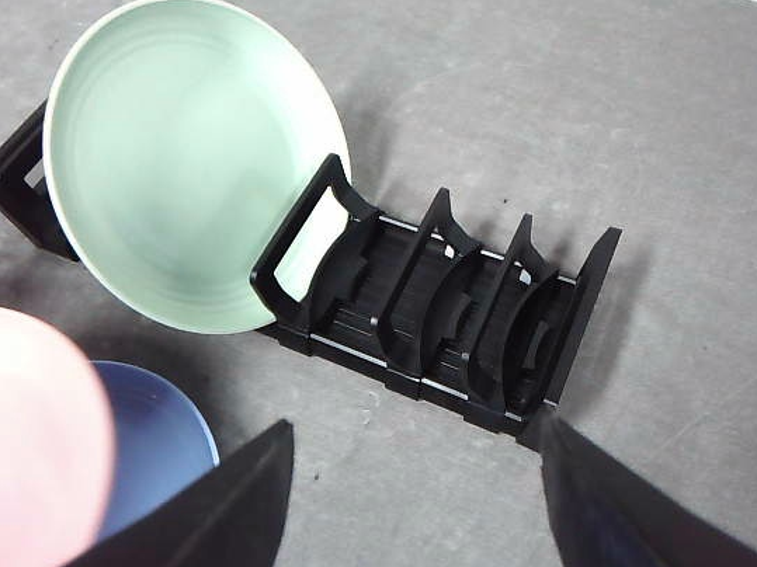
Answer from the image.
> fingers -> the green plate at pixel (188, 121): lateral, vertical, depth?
Left by 14.1 centimetres / up by 2.5 centimetres / forward by 30.3 centimetres.
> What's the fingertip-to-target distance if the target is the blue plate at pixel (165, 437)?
31.5 centimetres.
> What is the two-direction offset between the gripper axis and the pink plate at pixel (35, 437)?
Left by 19.2 centimetres / down by 11.5 centimetres.
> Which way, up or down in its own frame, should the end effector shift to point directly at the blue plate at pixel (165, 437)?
Down.
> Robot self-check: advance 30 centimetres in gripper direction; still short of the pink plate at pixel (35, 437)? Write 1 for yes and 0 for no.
0
